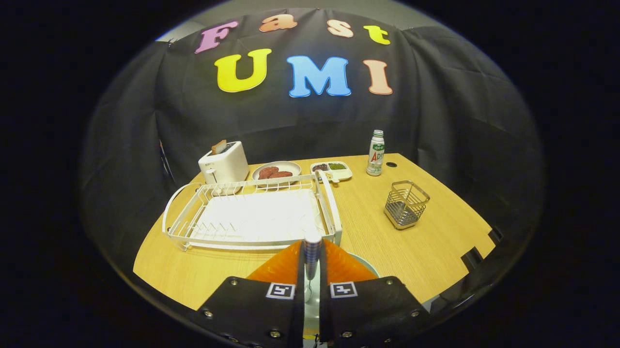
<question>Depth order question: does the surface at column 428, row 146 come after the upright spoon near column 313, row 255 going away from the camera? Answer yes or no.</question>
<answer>yes</answer>
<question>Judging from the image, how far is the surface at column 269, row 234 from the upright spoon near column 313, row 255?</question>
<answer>My estimate is 10.8 inches.</answer>
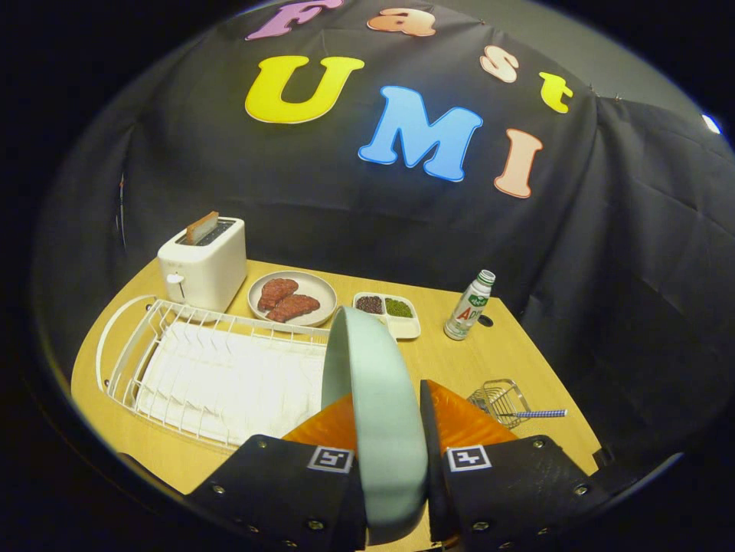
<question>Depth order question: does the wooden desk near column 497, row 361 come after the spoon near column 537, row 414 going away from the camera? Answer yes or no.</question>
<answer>yes</answer>
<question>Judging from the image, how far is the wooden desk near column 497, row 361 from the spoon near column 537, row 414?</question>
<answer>My estimate is 10.0 inches.</answer>
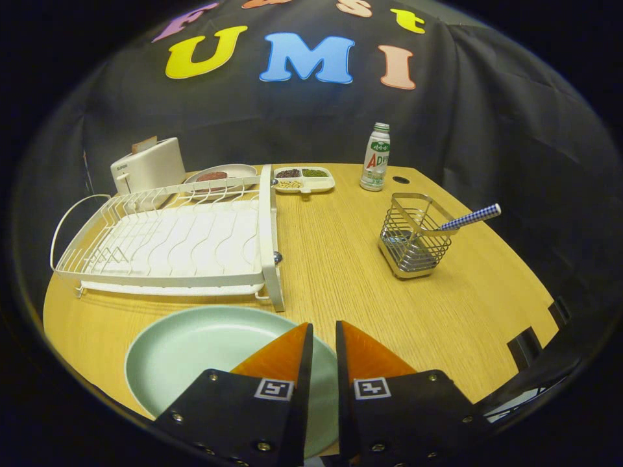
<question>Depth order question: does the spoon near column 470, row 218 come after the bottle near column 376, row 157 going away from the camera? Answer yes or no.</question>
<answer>no</answer>
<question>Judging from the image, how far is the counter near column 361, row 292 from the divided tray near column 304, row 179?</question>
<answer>My estimate is 14.3 inches.</answer>
